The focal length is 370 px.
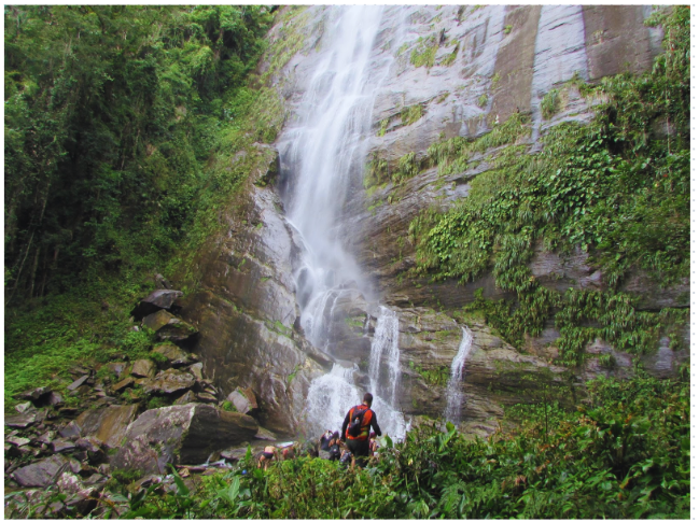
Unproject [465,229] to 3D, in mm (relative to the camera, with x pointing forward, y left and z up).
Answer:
(11633, -3636, 976)

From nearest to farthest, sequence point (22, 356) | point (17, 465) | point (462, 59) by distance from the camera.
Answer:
point (17, 465)
point (22, 356)
point (462, 59)

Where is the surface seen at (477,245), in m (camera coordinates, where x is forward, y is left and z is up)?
(11.07, -3.81, 0.45)

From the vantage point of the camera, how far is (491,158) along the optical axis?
1214cm

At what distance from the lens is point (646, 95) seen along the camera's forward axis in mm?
9688

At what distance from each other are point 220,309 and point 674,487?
12577 mm

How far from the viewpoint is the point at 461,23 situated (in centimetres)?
1688

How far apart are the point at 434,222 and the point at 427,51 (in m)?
9.92

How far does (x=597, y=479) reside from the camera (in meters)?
3.09

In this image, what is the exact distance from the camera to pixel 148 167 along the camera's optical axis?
17109 millimetres

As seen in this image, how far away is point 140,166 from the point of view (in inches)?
658

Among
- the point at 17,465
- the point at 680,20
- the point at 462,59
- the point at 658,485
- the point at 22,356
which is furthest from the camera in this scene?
the point at 462,59

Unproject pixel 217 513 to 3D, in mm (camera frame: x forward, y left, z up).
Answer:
(3340, 1189, -2271)

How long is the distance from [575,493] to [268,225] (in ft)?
44.7

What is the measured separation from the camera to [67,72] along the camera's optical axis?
12.3 meters

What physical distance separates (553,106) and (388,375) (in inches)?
383

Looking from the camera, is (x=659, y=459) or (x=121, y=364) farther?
(x=121, y=364)

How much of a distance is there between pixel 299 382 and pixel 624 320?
8231 millimetres

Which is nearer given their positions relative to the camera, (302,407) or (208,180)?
(302,407)

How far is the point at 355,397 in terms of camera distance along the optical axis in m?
10.4

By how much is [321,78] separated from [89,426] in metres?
20.2

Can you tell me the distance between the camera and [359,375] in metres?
11.0
